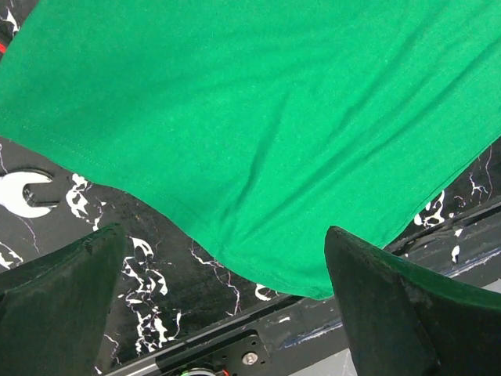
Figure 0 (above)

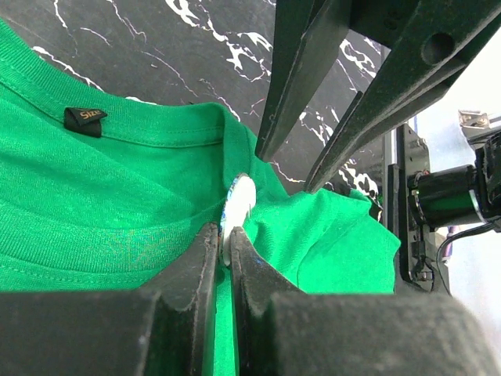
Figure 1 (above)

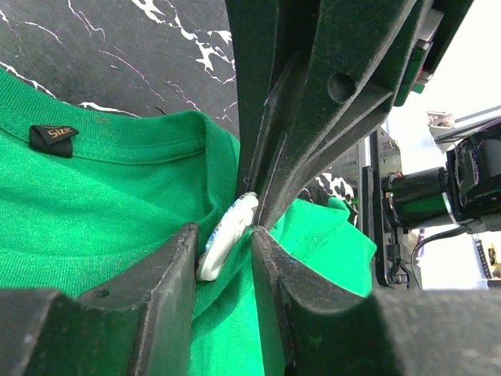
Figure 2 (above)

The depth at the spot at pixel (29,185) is 12.1 centimeters.
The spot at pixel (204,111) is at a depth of 21.6 centimeters.
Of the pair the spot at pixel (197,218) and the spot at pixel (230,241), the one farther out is the spot at pixel (197,218).
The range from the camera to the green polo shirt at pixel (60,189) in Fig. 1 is 13.7 centimeters.
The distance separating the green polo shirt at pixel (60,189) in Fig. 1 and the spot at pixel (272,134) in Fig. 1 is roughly 9.5 centimeters.
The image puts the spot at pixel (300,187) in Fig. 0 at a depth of 34.6 centimeters.
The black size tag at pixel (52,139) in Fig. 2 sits 13.2 centimeters from the camera.
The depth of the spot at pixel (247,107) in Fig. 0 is 29.5 centimeters.
